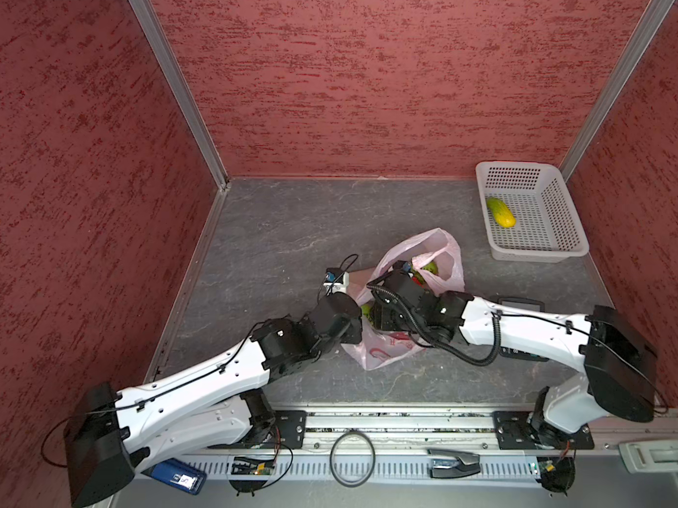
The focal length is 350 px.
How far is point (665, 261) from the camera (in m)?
0.827
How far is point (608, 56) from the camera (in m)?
0.944
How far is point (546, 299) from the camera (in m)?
0.962
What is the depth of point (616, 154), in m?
0.999
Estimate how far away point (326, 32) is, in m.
0.879
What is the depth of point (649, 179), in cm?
88.1
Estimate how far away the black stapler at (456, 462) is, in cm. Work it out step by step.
Physical size ≈ 10.1 cm
Opposite edges: (430, 462), (481, 462)
Size in the image = 481 - 430 = 51 px
Distance = focal length · physical size / size in the image = 350 · 10.1 / 51 = 69.3 cm
